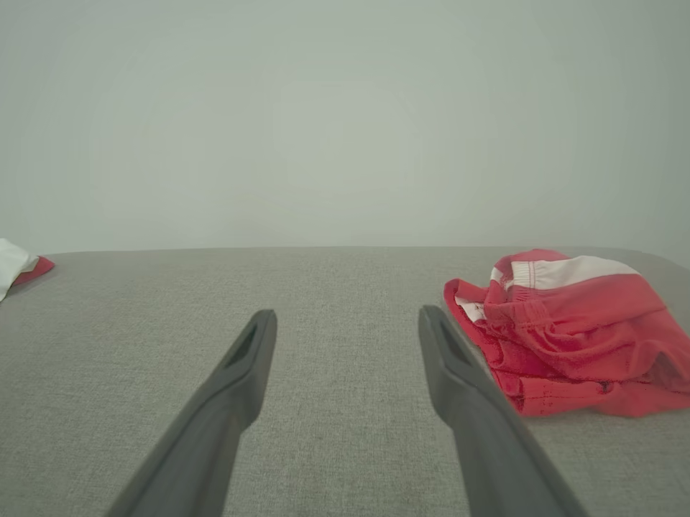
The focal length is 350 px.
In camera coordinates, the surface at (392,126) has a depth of 60 centimetres.
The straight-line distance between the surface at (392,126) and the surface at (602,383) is 49 centimetres.
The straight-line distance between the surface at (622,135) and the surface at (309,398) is 62 centimetres.
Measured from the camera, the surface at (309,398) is 25 centimetres away.
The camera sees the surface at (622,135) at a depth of 55 centimetres.
